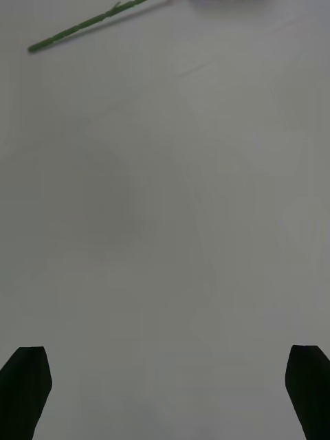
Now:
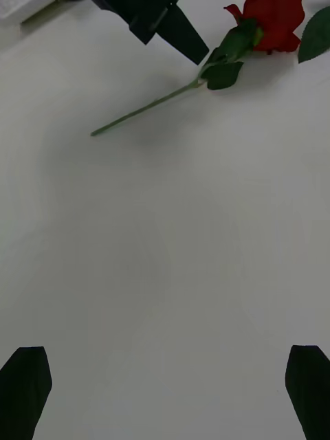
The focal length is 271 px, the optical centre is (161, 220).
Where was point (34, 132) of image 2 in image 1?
out of view
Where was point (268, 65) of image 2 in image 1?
out of view
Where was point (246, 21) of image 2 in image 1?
out of view
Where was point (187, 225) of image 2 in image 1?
[151, 181]
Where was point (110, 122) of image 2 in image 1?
[53, 33]
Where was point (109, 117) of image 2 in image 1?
[52, 26]
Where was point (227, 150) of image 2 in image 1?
[204, 89]
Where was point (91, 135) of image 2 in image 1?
[29, 50]
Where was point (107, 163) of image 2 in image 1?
[52, 93]
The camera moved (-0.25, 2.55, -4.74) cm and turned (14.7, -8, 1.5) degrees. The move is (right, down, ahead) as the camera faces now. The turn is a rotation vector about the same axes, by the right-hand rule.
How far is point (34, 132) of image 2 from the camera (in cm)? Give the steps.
In image 1: out of view, so can't triangulate
Depth ≈ 45.5 cm
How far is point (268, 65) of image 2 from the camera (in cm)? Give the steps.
In image 1: out of view, so can't triangulate
Depth ≈ 35.4 cm
